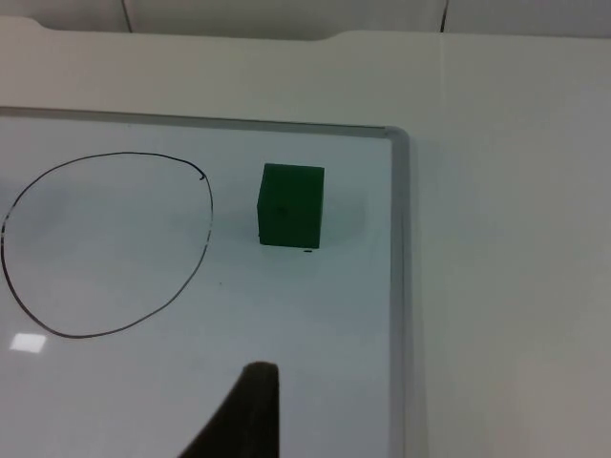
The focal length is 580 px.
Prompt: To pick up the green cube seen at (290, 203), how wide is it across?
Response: 5.1 cm

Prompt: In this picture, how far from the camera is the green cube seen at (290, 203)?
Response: 45.3 cm

